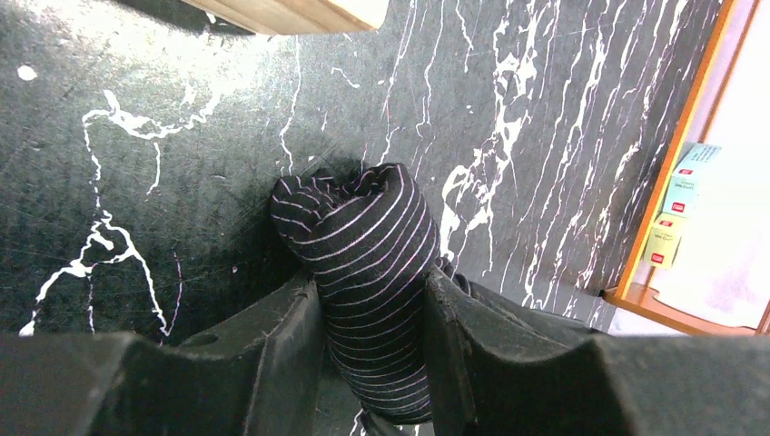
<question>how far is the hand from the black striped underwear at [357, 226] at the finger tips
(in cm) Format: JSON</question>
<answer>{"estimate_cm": 3.7}</answer>
